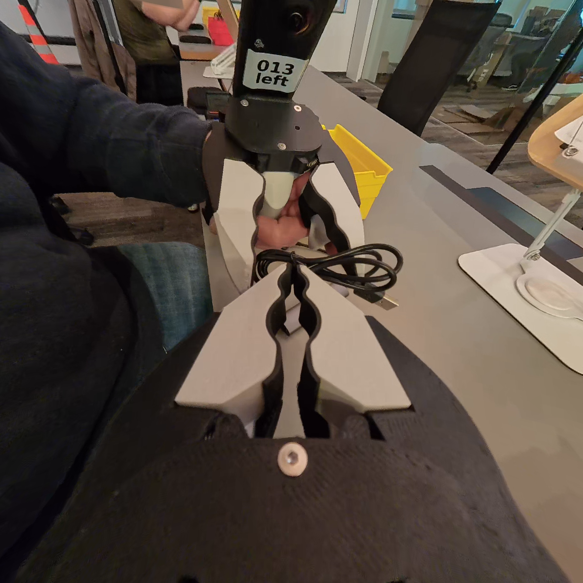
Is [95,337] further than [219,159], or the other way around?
[95,337]

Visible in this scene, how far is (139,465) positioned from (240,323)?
4.7 centimetres

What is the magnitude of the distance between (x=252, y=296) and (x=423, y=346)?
0.947 feet

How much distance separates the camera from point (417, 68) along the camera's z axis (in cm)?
112.0

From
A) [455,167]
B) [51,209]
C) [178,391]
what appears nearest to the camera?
[178,391]

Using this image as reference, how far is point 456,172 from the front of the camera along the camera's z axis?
0.656m

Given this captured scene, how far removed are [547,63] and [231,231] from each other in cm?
578.9

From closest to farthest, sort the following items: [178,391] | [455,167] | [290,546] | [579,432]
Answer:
[290,546], [178,391], [579,432], [455,167]

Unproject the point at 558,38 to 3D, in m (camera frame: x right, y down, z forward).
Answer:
(3.769, -3.580, 3.456)

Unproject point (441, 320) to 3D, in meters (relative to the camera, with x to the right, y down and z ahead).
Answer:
(0.209, 0.041, 0.341)

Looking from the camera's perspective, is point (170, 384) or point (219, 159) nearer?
point (170, 384)

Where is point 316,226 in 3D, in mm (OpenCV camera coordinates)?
(21, -54, 204)

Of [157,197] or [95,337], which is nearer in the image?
[95,337]

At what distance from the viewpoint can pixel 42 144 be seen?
0.885 feet

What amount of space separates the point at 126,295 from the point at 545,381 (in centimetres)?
53.0

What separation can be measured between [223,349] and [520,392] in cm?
36.6

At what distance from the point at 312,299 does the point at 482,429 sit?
0.924 feet

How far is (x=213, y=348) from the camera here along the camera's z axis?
3.13 inches

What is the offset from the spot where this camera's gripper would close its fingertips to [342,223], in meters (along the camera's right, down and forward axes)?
(0.034, -0.033, 0.017)

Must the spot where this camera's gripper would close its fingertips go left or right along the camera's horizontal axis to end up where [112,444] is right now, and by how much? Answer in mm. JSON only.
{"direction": "left", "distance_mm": 41}

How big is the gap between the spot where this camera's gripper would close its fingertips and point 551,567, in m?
0.134

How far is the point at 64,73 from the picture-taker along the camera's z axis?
0.269 meters

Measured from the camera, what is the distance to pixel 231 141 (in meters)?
0.167

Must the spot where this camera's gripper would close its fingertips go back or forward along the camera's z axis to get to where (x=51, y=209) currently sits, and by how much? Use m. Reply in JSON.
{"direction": "forward", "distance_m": 0.157}

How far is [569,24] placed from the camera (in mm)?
3431

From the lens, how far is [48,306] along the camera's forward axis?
0.194 m

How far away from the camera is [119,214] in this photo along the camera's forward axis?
61.24 inches
